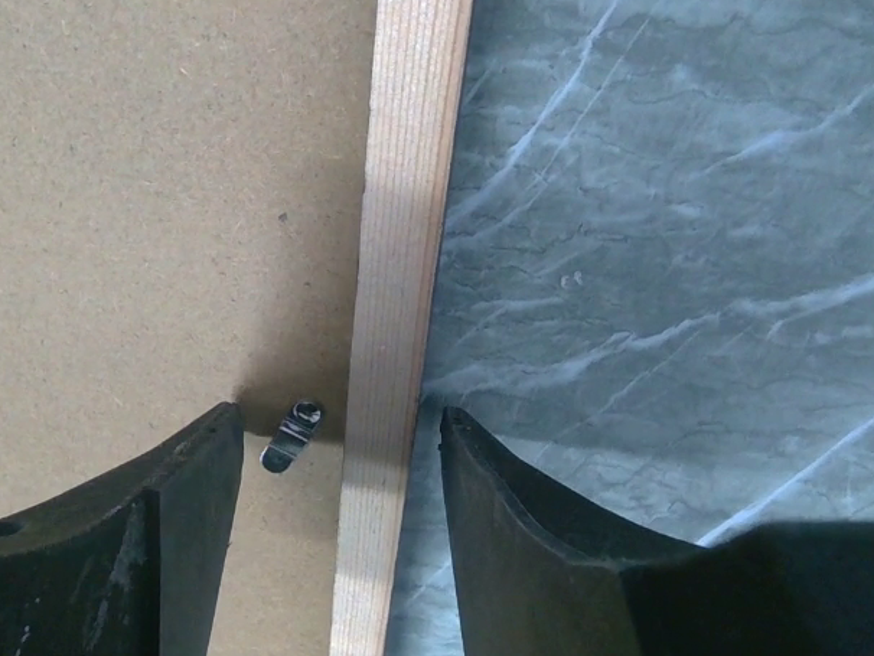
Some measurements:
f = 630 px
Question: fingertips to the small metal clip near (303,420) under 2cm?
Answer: yes

